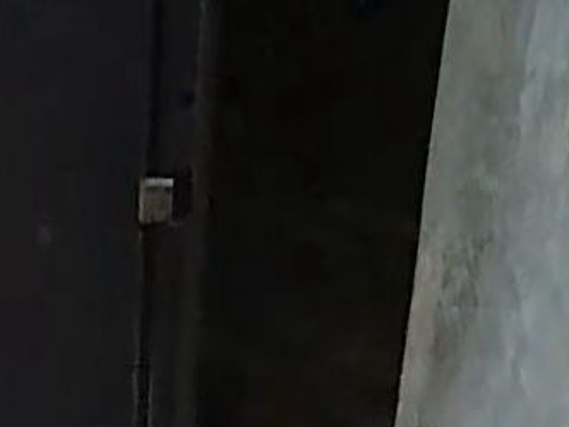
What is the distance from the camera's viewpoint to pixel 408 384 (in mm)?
850

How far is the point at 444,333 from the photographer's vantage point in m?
0.790

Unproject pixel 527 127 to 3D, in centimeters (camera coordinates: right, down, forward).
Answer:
(16.9, -6.0, 71.4)

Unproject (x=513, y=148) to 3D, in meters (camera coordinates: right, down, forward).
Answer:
(0.163, -0.046, 0.728)

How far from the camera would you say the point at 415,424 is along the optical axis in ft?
2.718

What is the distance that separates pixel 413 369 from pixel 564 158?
0.245 meters

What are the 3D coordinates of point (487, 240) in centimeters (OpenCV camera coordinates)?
(15.1, 2.0, 75.3)

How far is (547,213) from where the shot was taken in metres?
0.692

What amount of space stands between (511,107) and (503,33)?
6.0 cm

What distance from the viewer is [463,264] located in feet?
2.532

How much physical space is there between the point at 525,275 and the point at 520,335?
0.042m

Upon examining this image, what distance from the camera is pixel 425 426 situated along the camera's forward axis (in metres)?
0.801

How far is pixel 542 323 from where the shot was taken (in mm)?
685

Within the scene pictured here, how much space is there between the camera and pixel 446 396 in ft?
2.530

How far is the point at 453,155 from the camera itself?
0.802 meters
